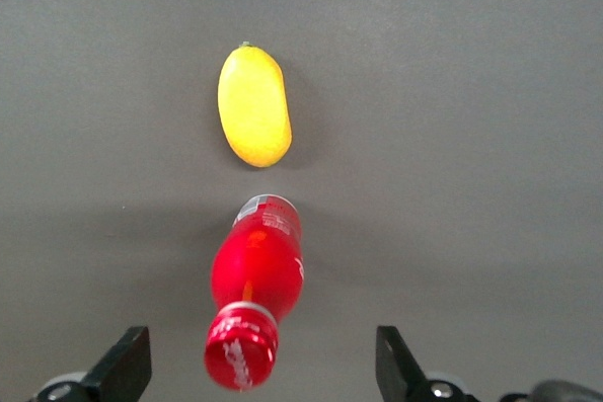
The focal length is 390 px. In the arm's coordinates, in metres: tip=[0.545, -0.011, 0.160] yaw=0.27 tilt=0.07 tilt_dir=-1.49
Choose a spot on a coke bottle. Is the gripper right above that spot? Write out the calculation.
Coke bottle: at (255, 280)
Where the gripper would land: (258, 334)
Error right in the picture ≈ -0.004 m
Error up in the picture ≈ 0.009 m
Picture right, in the arm's axes = (cos(yaw), sin(yaw)) = (cos(0.27), sin(0.27)) = (0.964, 0.267)
Picture up, in the arm's axes = (-sin(yaw), cos(yaw)) = (-0.267, 0.964)
Move = error right * picture right + error up * picture up = -0.004 * (0.964, 0.267) + 0.009 * (-0.267, 0.964) = (-0.006, 0.008) m
Goal = tip + move = (0.545, -0.011) + (-0.006, 0.008) = (0.539, -0.003) m
Length of the move = sqrt((-0.006)^2 + 0.008^2) = 0.010 m
Lined up (within 0.02 m)? 0.010 < 0.02, so yes
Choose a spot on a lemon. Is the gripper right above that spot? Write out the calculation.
Lemon: at (253, 105)
Where the gripper would land: (258, 334)
Error right in the picture ≈ -0.009 m
Error up in the picture ≈ 0.094 m
Picture right, in the arm's axes = (cos(yaw), sin(yaw)) = (cos(0.27), sin(0.27)) = (0.964, 0.267)
Picture up, in the arm's axes = (-sin(yaw), cos(yaw)) = (-0.267, 0.964)
Move = error right * picture right + error up * picture up = -0.009 * (0.964, 0.267) + 0.094 * (-0.267, 0.964) = (-0.034, 0.088) m
Goal = tip + move = (0.545, -0.011) + (-0.034, 0.088) = (0.511, 0.077) m
Length of the move = sqrt((-0.034)^2 + 0.088^2) = 0.094 m
Lined up (within 0.02 m)? 0.094 >= 0.02, so no
